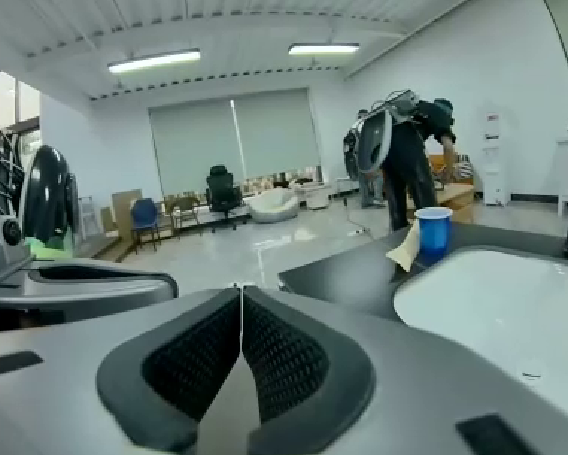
[request] How far into the scene is the spot near x=407, y=245, counting from the camera?
[reply] approximately 0.43 meters
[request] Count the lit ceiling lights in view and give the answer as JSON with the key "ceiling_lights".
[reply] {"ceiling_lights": 2}
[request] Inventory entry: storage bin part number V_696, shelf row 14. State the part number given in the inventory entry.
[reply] The part number is V_696.
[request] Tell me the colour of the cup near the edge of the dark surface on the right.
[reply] The cup is blue.
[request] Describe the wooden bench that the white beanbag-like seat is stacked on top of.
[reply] The white beanbag-like seat isn't stacked on a bench; it sits on the floor near the window blinds.
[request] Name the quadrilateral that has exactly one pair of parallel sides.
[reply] A quadrilateral with exactly one pair of parallel sides is called a trapezoid, or a trapezium in British English.
